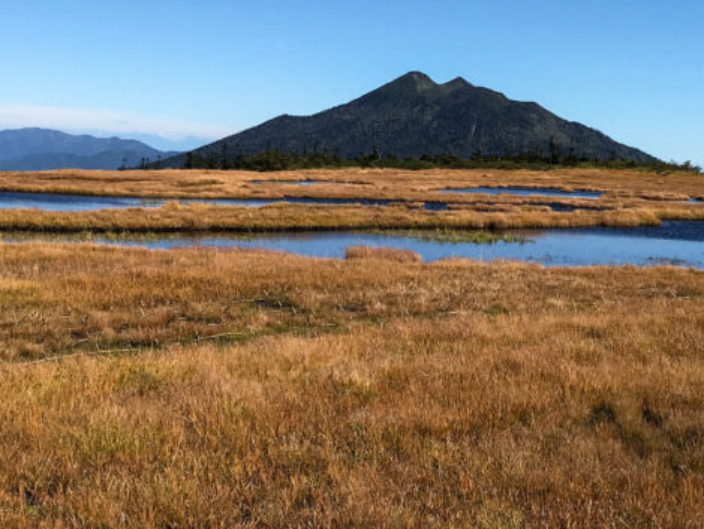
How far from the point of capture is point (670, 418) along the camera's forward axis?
9102 millimetres

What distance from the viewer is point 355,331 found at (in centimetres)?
1584

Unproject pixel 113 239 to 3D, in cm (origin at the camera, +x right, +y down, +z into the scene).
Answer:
(-1270, -134, 4164)

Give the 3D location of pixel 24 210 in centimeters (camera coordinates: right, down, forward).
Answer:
(-2134, -351, 5132)

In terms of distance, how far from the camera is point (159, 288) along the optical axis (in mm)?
20759

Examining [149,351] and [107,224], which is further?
[107,224]

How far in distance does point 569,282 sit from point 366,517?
781 inches

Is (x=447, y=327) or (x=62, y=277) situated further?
(x=62, y=277)

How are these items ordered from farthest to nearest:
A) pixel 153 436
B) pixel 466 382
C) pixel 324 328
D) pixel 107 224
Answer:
pixel 107 224, pixel 324 328, pixel 466 382, pixel 153 436

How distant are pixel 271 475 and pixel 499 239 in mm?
40990

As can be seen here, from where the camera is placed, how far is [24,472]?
24.7ft

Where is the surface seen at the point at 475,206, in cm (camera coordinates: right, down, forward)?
(1109, -514, 6703)

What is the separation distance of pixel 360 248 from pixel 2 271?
15094 millimetres

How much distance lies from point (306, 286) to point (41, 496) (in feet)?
50.9

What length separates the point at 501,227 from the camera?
5251 cm

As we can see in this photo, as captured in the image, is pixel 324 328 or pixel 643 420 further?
pixel 324 328

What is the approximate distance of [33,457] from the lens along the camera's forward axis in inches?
311

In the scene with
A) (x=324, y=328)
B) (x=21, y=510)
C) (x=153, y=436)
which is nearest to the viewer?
(x=21, y=510)

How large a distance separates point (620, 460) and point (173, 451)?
15.3 ft

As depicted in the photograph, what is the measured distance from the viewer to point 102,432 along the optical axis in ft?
28.3

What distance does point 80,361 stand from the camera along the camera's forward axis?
12637 mm

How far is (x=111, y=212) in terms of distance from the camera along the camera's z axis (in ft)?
174

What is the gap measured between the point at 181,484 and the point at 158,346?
8349 millimetres
